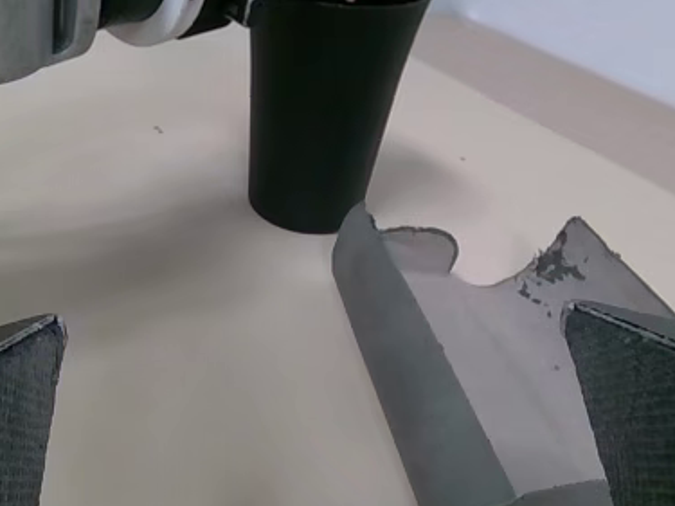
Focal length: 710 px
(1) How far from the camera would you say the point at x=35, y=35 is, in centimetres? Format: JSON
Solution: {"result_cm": 19.9}
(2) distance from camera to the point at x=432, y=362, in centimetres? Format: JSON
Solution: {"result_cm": 23.3}
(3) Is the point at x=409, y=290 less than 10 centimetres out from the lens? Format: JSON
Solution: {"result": false}
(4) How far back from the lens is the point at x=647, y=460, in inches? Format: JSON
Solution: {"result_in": 3.4}
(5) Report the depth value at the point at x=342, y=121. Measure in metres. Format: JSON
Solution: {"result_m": 0.324}
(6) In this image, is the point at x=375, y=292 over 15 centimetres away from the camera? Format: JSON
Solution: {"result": true}
